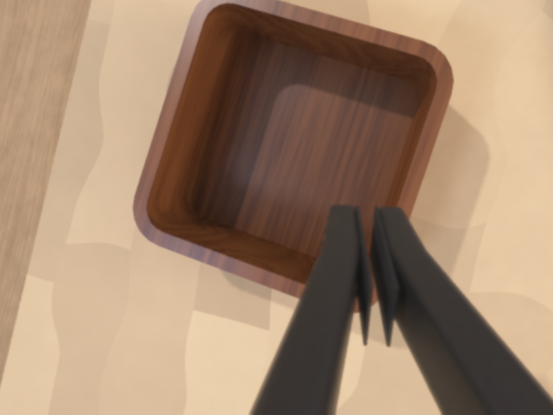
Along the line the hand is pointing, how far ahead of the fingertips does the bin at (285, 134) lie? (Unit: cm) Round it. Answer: roughly 19 centimeters
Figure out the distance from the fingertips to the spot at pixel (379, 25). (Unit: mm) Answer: roughly 221 millimeters
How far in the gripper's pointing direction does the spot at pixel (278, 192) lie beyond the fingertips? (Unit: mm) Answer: roughly 175 millimeters
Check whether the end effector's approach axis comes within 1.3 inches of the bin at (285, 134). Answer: no
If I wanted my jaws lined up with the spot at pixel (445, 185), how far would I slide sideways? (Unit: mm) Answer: right: 74 millimeters
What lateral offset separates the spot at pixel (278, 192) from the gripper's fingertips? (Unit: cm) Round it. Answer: left: 3 centimeters
